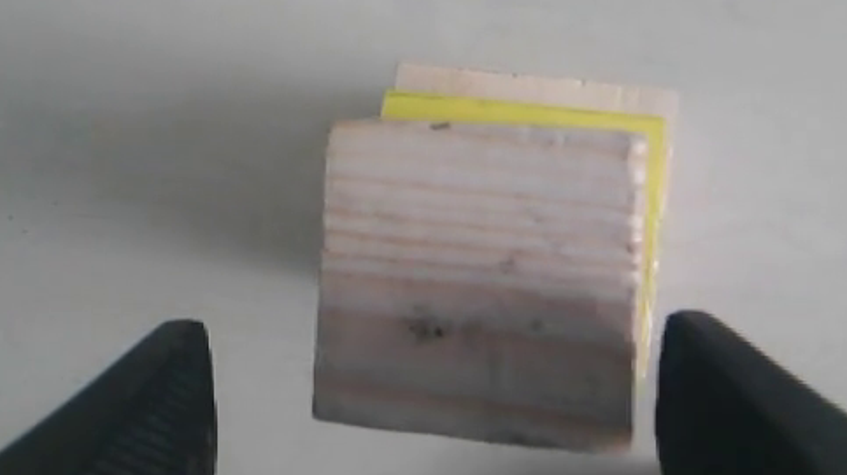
[request] Please find the distance between the top cube at x=479, y=281 and the gripper's fingertips. Report lengths in centimeters.
[reply] ~1.9cm
